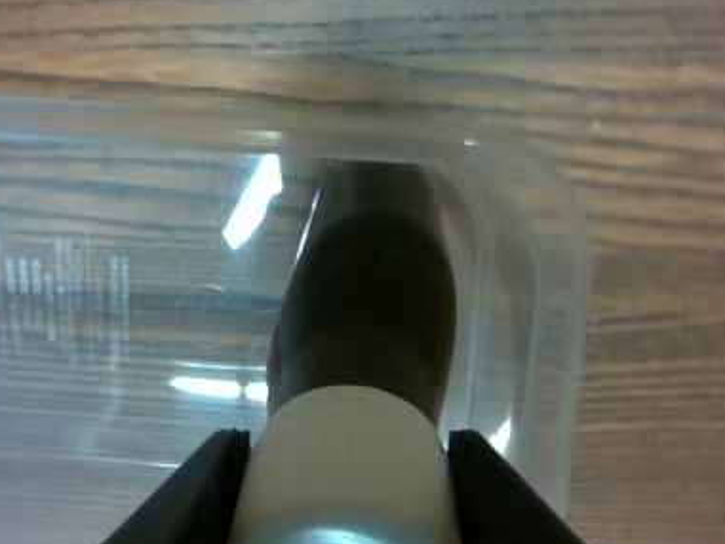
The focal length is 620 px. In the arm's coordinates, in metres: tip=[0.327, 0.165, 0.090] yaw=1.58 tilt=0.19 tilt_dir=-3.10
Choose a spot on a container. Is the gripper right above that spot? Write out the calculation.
Container: pixel (14, 257)
Spot straight below the gripper: (335, 465)
Gap right in the image ~ -0.103 m
Gap up in the image ~ 0.005 m
Image right, in the arm's axes = (cos(yaw), sin(yaw)) = (cos(1.58), sin(1.58)) = (-0.009, 1.000)
Image up, in the arm's axes = (-sin(yaw), cos(yaw)) = (-1.000, -0.009)
Move = gap right * image right + gap up * image up = -0.103 * (-0.009, 1.000) + 0.005 * (-1.000, -0.009) = (-0.004, -0.103) m
New position = tip + move = (0.327, 0.165) + (-0.004, -0.103) = (0.323, 0.062) m
Distance to move = sqrt((-0.004)**2 + (-0.103)**2) = 0.103 m
Lined up (within 0.02 m)? 0.103 >= 0.02, so no
